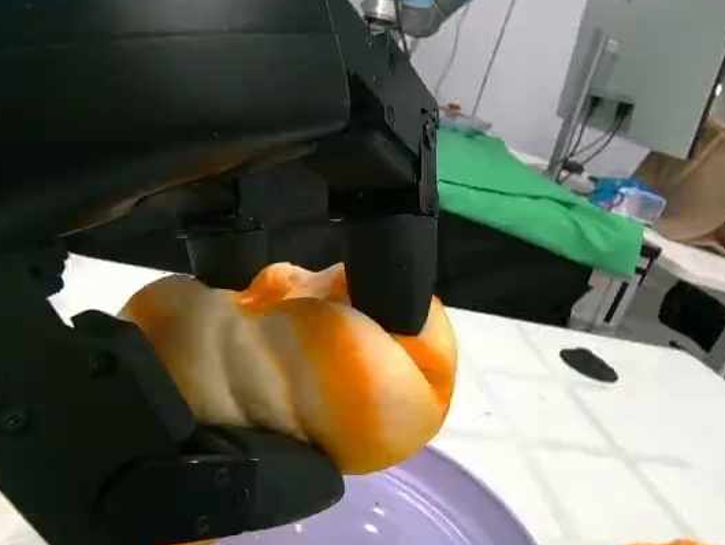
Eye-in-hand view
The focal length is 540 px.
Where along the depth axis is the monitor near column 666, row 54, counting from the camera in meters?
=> 1.081
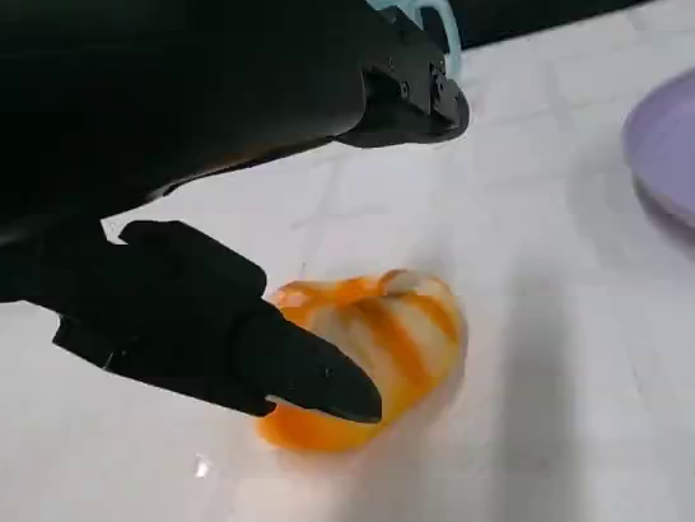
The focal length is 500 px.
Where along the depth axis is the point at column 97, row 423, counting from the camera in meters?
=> 0.287
